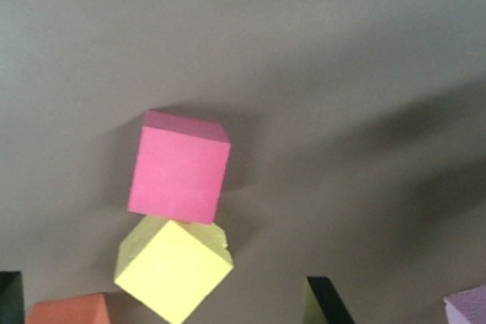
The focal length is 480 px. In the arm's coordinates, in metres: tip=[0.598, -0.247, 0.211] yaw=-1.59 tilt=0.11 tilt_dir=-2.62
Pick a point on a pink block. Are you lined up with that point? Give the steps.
Pink block: at (183, 152)
Spot straight below the gripper: (165, 169)
Offset right in the picture ≈ 0.013 m
Offset up in the picture ≈ 0.012 m
Picture right, in the arm's axes = (cos(yaw), sin(yaw)) = (cos(-1.59), sin(-1.59)) = (-0.019, -1.000)
Picture up, in the arm's axes = (-sin(yaw), cos(yaw)) = (1.000, -0.019)
Move = offset right × picture right + offset up × picture up = 0.013 × (-0.019, -1.000) + 0.012 × (1.000, -0.019) = (0.012, -0.013) m
Target = tip + move = (0.598, -0.247) + (0.012, -0.013) = (0.610, -0.260) m
Distance to move = √(0.012² + (-0.013)²) = 0.018 m
Lined up (within 0.02 m)? 0.018 < 0.02, so yes
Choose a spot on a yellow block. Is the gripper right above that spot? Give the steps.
Yellow block: at (172, 261)
Spot straight below the gripper: (165, 169)
Offset right in the picture ≈ 0.003 m
Offset up in the picture ≈ -0.067 m
Picture right, in the arm's axes = (cos(yaw), sin(yaw)) = (cos(-1.59), sin(-1.59)) = (-0.019, -1.000)
Picture up, in the arm's axes = (-sin(yaw), cos(yaw)) = (1.000, -0.019)
Move = offset right × picture right + offset up × picture up = 0.003 × (-0.019, -1.000) + (-0.067) × (1.000, -0.019) = (-0.067, -0.002) m
Target = tip + move = (0.598, -0.247) + (-0.067, -0.002) = (0.531, -0.249) m
Distance to move = √((-0.067)² + (-0.002)²) = 0.067 m
Lined up (within 0.02 m)? 0.067 ≥ 0.02, so no
